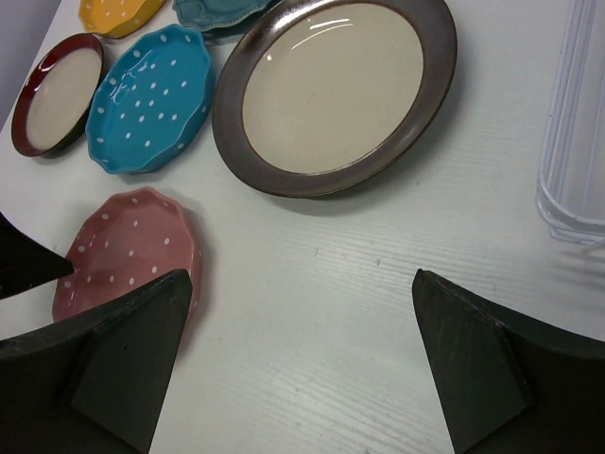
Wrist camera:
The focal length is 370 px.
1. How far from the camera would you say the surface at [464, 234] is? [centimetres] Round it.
From the viewpoint of this photo, the surface at [464, 234] is 26 centimetres away.
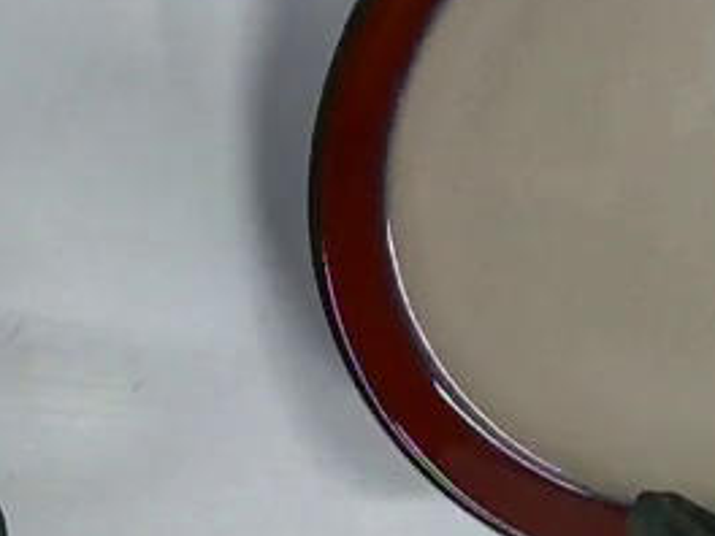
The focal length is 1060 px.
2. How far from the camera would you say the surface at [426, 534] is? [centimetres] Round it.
From the viewpoint of this photo, the surface at [426, 534] is 35 centimetres away.
